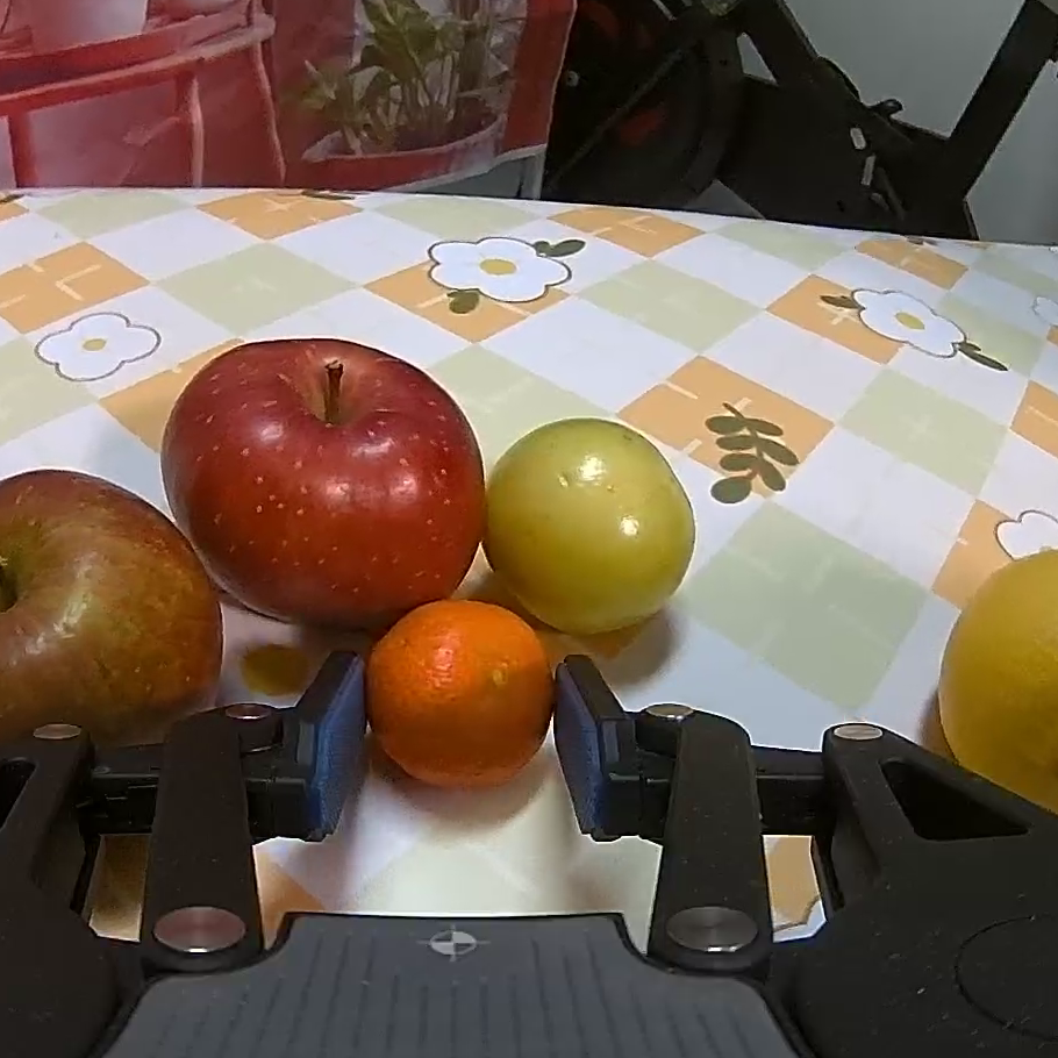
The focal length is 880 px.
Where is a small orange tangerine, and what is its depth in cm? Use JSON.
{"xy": [462, 692], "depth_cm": 14.4}
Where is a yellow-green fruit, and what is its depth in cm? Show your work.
Pixel: (590, 527)
Endpoints: (561, 421), (614, 632)
Apparent size = √((614 - 561)² + (632 - 421)²) = 218 px
Real size ≈ 4.6 cm
Distance from the camera = focal length · real size / apparent size = 880 · 4.6 / 218 = 18.6 cm
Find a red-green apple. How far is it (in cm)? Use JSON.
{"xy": [55, 614], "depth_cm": 12.4}
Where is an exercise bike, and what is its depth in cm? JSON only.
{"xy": [812, 138], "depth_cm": 107.0}
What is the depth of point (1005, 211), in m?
1.130
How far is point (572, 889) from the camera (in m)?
0.151
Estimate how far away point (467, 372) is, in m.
0.280
